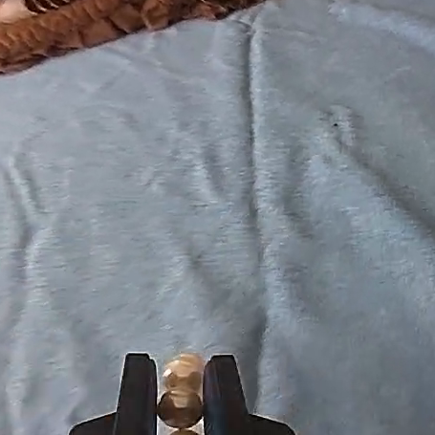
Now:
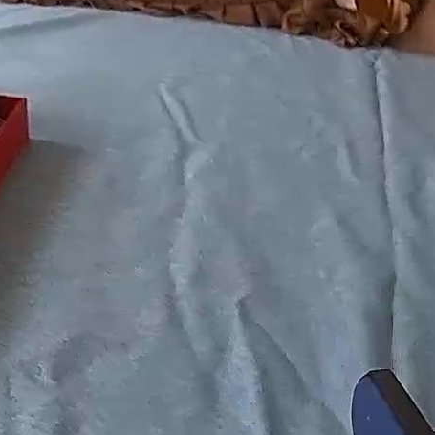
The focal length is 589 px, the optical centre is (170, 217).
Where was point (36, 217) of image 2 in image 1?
out of view
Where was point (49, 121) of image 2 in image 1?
out of view
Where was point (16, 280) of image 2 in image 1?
out of view
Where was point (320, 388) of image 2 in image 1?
out of view
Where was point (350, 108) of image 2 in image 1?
[214, 101]
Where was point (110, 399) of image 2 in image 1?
out of view
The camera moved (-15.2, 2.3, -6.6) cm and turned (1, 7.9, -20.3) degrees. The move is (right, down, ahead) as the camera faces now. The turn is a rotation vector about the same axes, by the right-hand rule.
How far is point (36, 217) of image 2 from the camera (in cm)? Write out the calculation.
Match in image 1: out of view, so can't triangulate
Depth ≈ 36.4 cm
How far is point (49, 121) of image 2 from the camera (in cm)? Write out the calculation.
Match in image 1: out of view, so can't triangulate
Depth ≈ 44.3 cm
